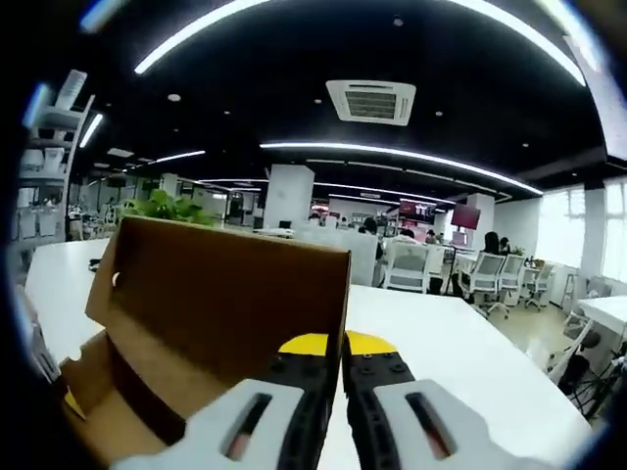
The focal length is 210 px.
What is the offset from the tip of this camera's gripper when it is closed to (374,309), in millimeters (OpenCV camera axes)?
(145, 195, 554)

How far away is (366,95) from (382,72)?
354mm

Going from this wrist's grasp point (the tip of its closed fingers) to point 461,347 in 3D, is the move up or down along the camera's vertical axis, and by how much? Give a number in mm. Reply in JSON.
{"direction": "down", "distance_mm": 245}

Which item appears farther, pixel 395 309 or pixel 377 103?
pixel 377 103

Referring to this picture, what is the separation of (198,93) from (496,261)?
4.712 meters

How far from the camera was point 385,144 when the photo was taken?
3.403m

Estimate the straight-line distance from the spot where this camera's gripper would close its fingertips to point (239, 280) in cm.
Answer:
8.9

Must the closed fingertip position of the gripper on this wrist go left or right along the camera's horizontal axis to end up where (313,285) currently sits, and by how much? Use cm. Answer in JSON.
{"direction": "left", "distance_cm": 2.3}

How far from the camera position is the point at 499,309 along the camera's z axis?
2.524 metres

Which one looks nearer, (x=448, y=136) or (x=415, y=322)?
(x=415, y=322)

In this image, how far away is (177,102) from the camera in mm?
1971

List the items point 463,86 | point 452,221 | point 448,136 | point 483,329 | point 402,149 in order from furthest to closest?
point 402,149 → point 452,221 → point 448,136 → point 463,86 → point 483,329

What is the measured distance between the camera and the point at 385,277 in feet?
7.446

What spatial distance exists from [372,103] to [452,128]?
131.8 cm

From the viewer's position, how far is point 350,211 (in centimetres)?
479.0

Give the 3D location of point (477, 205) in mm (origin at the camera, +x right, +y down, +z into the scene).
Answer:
(3936, -888, 4440)

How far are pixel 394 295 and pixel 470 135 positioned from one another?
116.98 inches

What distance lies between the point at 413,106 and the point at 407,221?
6.262 ft

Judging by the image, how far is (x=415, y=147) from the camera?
3.237 m

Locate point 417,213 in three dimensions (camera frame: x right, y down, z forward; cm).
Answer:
(146.0, -40.7, 321.0)

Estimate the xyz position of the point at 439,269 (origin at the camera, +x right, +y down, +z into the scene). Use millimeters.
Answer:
(2531, 729, 4278)

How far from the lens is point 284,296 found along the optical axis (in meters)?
0.145

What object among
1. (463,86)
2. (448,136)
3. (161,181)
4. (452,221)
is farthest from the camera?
(161,181)

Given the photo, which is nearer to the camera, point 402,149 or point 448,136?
point 448,136

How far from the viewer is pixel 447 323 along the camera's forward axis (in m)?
0.579

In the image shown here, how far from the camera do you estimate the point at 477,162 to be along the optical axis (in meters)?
3.064
